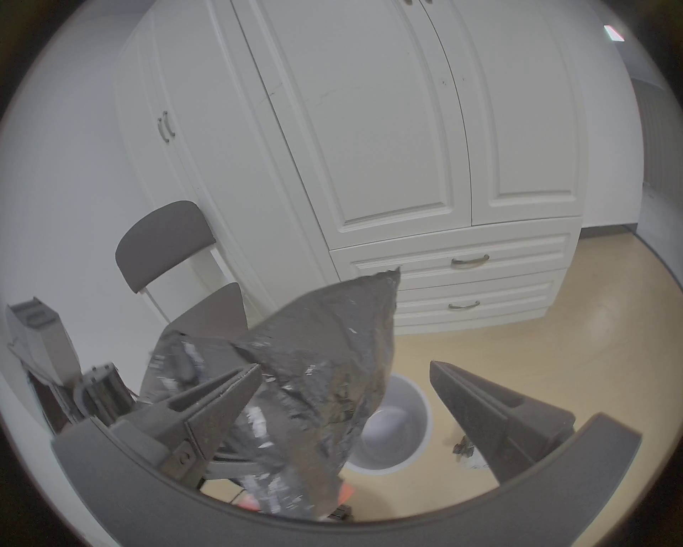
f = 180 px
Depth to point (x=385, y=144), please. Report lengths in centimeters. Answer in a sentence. The range from the camera to point (x=385, y=144) is 34.3 cm.
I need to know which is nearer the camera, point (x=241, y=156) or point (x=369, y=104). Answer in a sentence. Measured from the camera, the closer of point (x=241, y=156) and point (x=369, y=104) is point (x=369, y=104).
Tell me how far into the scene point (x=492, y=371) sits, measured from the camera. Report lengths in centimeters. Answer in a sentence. Measured from the camera, point (x=492, y=371) is 46.8 cm away.
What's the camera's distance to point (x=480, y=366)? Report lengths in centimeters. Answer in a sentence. Looking through the camera, point (x=480, y=366) is about 50.1 cm away.
